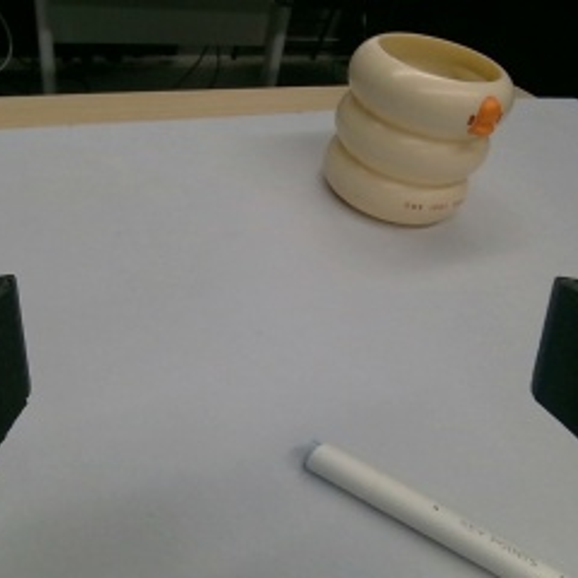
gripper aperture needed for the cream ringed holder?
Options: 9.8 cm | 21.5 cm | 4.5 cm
9.8 cm
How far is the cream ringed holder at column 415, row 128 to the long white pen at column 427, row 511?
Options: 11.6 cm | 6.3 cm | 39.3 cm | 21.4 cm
21.4 cm
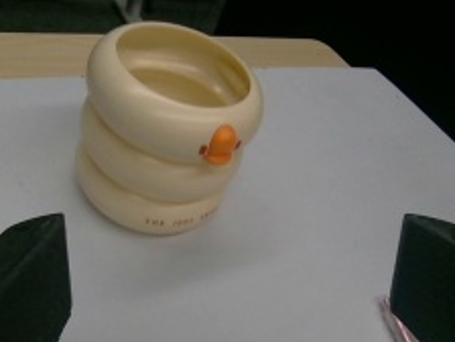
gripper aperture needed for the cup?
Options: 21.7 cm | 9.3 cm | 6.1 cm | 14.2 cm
9.3 cm
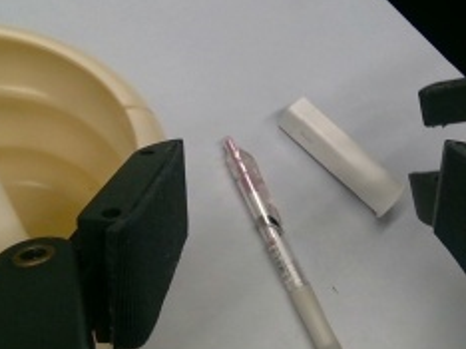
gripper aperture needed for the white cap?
2.5 cm
